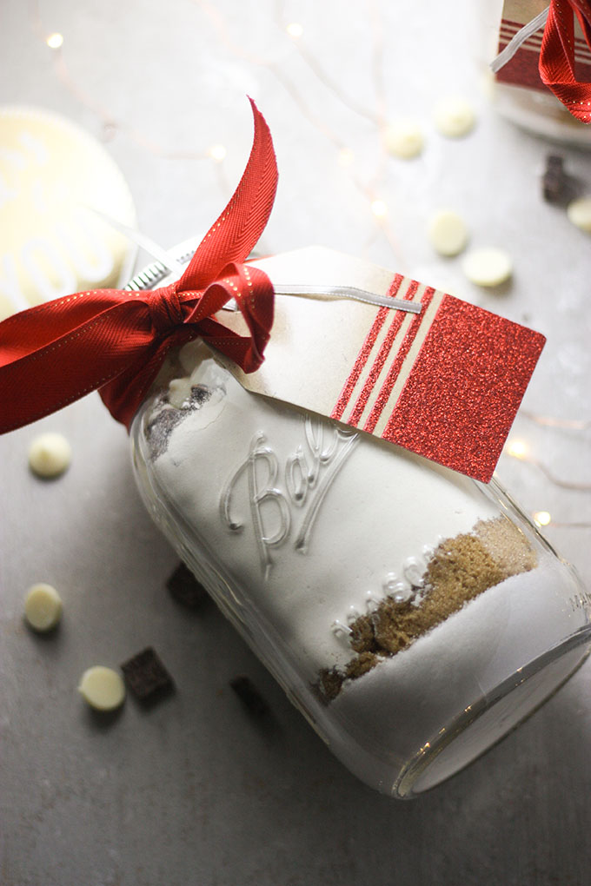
which one is more distant the surface at x=107, y=173 or the white cardstock tag at x=394, y=360 -> the surface at x=107, y=173
which one is more distant the dark chocolate chunk at x=147, y=675 or the surface at x=167, y=433 -> the dark chocolate chunk at x=147, y=675
Need depth of the surface at x=53, y=644 from the camera. -> 41.5 cm
